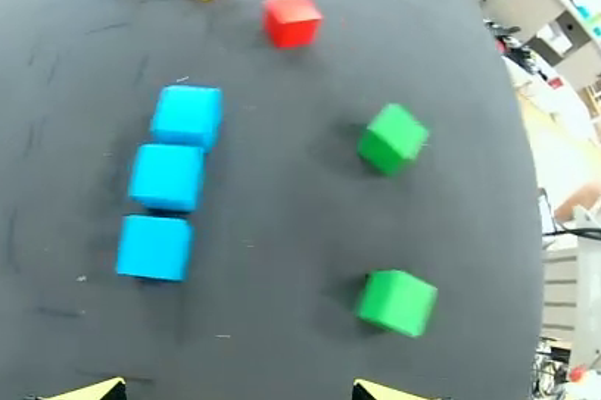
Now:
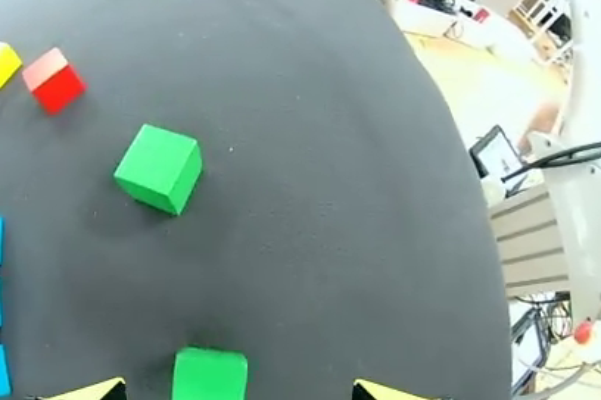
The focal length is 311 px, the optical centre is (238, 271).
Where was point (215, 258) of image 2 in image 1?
[407, 217]
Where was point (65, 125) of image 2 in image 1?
[293, 65]
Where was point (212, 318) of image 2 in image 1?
[398, 259]
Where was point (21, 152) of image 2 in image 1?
[243, 67]
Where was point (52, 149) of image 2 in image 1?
[280, 79]
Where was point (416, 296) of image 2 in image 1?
[502, 290]
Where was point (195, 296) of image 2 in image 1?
[391, 239]
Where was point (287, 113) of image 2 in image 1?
[456, 137]
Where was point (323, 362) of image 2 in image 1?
[451, 314]
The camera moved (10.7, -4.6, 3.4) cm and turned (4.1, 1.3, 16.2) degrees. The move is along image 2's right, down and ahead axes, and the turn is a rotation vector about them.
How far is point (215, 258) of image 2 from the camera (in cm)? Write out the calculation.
Match in image 1: (407, 217)
Lens distortion: too large to triangulate
Depth by eye ≈ 15.4 cm
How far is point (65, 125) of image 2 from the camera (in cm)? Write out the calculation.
Match in image 1: (293, 65)
Lens distortion: too large to triangulate
Depth by eye ≈ 16.4 cm
